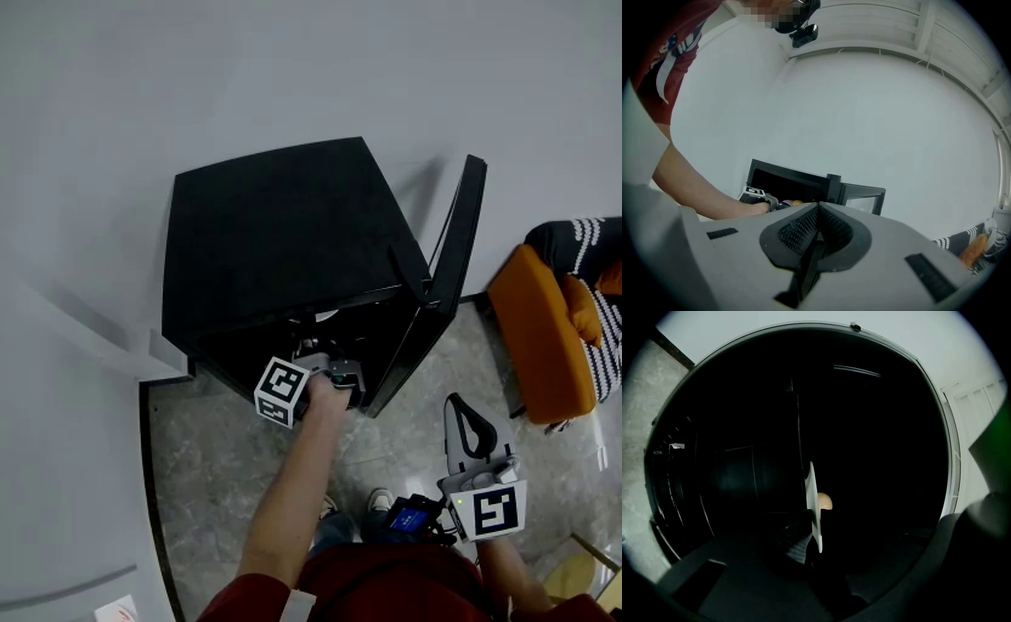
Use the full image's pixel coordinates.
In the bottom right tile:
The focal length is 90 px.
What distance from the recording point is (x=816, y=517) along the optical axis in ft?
0.303
